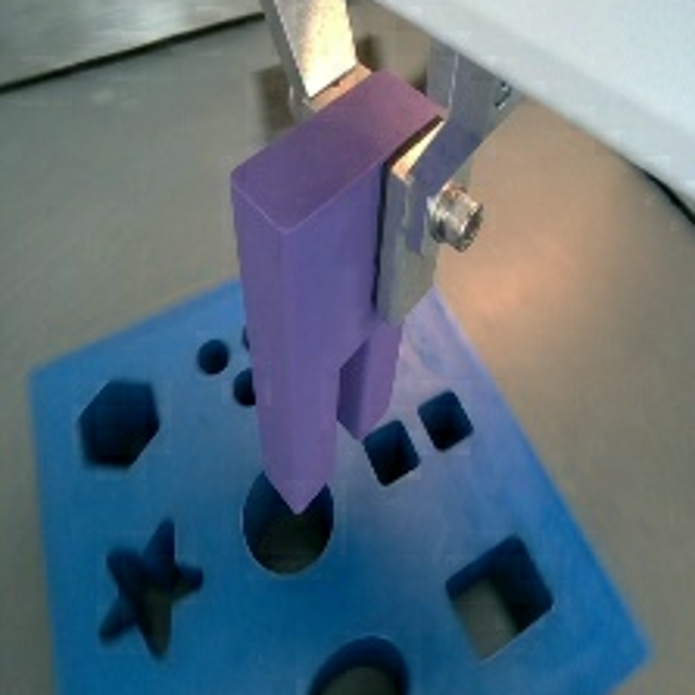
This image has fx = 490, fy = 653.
What's the depth to the spot at column 331, row 528? In cm, please.
=> 24.0 cm.
Give me the depth of the peg @ column 319, row 306. In cm, please.
=> 12.7 cm.
distance camera the spot at column 450, row 409
In cm, please.
=> 26.8 cm.
Compute the depth difference, the spot at column 687, row 201 minus the spot at column 366, row 465. In cm, please.
=> 16.3 cm.
how far is the spot at column 450, row 409 from the spot at column 353, row 57 in real life
In cm, please.
=> 16.6 cm.
Looking at this photo, what's the depth of the spot at column 353, row 57? In cm, please.
=> 13.7 cm.
